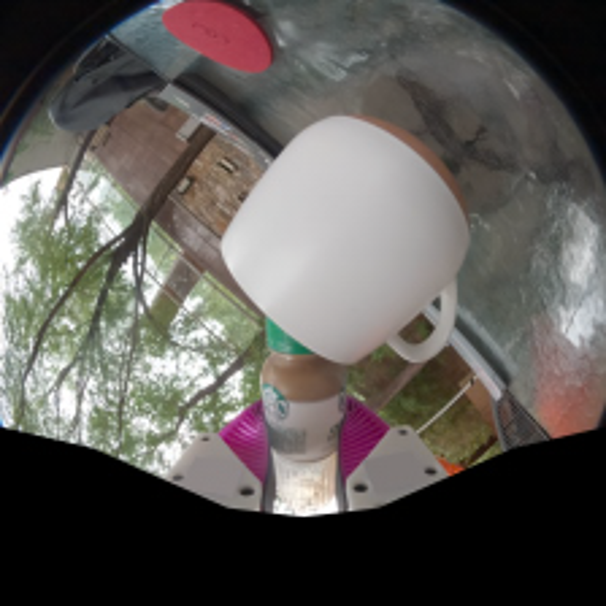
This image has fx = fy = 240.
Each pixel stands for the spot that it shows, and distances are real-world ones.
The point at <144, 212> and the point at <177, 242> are 4 feet apart.
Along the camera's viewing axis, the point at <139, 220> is 12 feet out.
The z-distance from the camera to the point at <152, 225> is 13 feet.
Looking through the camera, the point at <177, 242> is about 13 feet away.
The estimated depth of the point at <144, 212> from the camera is 12 feet.
